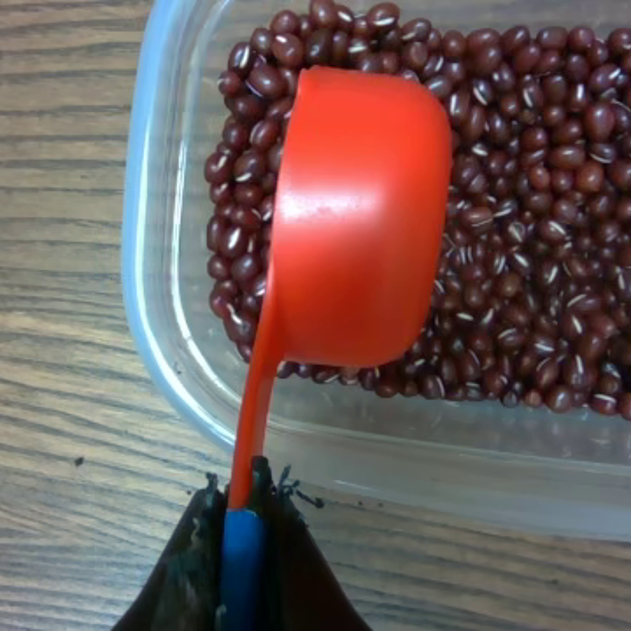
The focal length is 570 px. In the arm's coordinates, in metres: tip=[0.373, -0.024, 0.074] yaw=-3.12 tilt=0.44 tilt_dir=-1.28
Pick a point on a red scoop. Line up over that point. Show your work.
Red scoop: pixel (360, 211)
Spot straight below the gripper: (291, 427)
Offset right in the image: about 0.017 m
Offset up in the image: about 0.053 m
Image right, in the arm's axes = (cos(yaw), sin(yaw)) = (cos(-3.12), sin(-3.12)) = (-1.000, -0.022)
Image up, in the arm's axes = (-sin(yaw), cos(yaw)) = (0.022, -1.000)
Move = offset right * image right + offset up * image up = 0.017 * (-1.000, -0.022) + 0.053 * (0.022, -1.000) = (-0.016, -0.053) m
Goal = tip + move = (0.373, -0.024) + (-0.016, -0.053) = (0.357, -0.077) m
Distance to move = sqrt((-0.016)^2 + (-0.053)^2) = 0.055 m
Lined up to begin with (within 0.02 m)? 0.055 >= 0.02, so no
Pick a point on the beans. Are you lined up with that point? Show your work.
Beans: pixel (579, 230)
Spot straight below the gripper: (291, 427)
Offset right in the image: about 0.075 m
Offset up in the image: about 0.056 m
Image right, in the arm's axes = (cos(yaw), sin(yaw)) = (cos(-3.12), sin(-3.12)) = (-1.000, -0.022)
Image up, in the arm's axes = (-sin(yaw), cos(yaw)) = (0.022, -1.000)
Move = offset right * image right + offset up * image up = 0.075 * (-1.000, -0.022) + 0.056 * (0.022, -1.000) = (-0.074, -0.058) m
Goal = tip + move = (0.373, -0.024) + (-0.074, -0.058) = (0.299, -0.082) m
Distance to move = sqrt((-0.074)^2 + (-0.058)^2) = 0.094 m
Lined up (within 0.02 m)? 0.094 >= 0.02, so no
